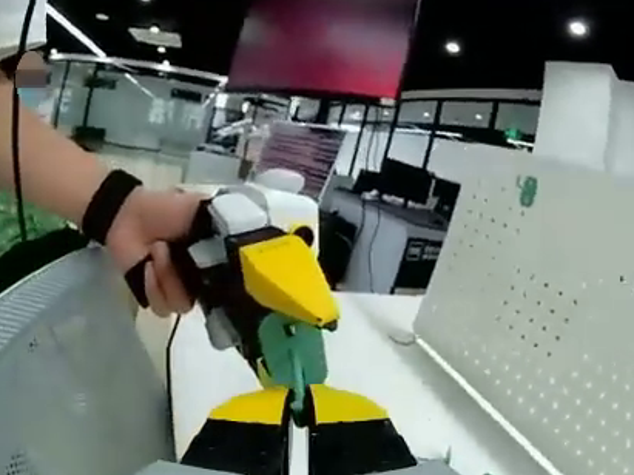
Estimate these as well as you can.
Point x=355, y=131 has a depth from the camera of 5.959 metres.
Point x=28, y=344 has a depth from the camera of 0.134 metres.
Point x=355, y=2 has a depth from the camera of 0.650 metres.
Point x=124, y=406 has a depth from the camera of 0.215 metres.
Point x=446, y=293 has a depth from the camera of 0.528 metres.
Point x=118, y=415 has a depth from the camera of 0.201 metres.
